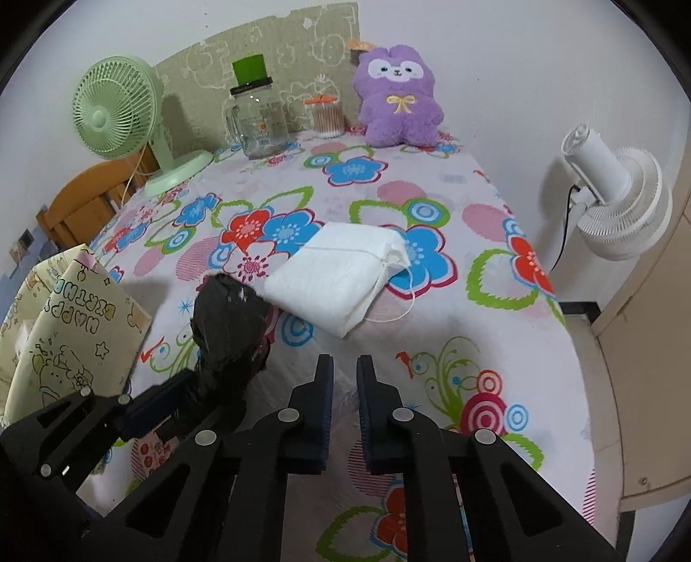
What distance separates the purple plush toy seen at (x=397, y=97) from the white cloth pouch seen at (x=341, y=277), in inches? Return JSON.
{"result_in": 13.2}
Could a parallel gripper set to 5 inches close around the white cloth pouch seen at (x=341, y=277)? Return JSON.
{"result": true}
Which is closest to the camera between the purple plush toy seen at (x=397, y=97) and the floral tablecloth seen at (x=432, y=208)? Return JSON.
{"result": "floral tablecloth"}
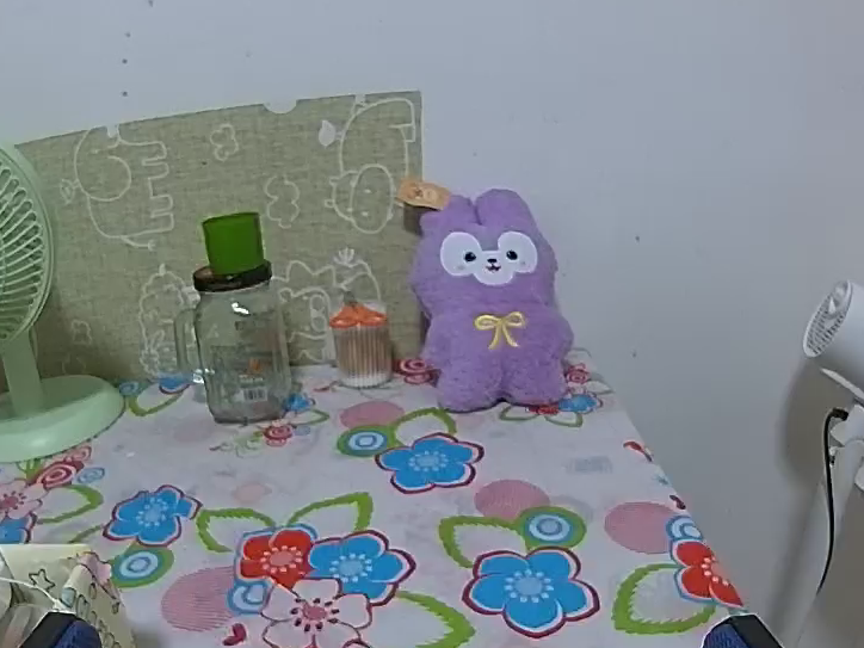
Could a parallel gripper set to 2 inches close around the plush seen at (x=493, y=301)? Return JSON.
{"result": false}
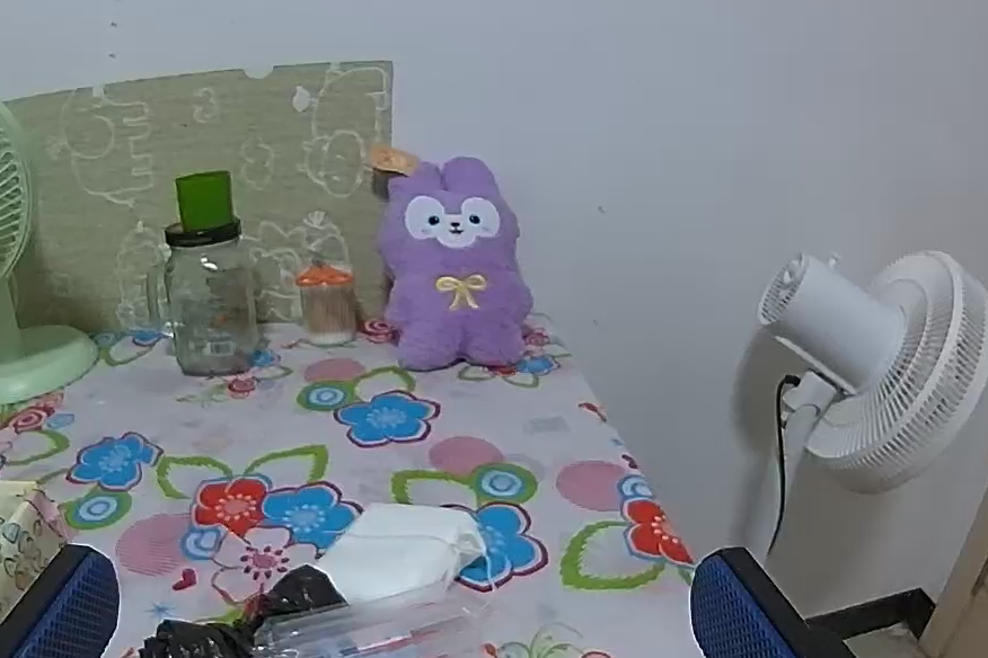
Could a parallel gripper set to 7 inches close around the purple bunny plush seen at (x=459, y=266)? Return JSON.
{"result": true}
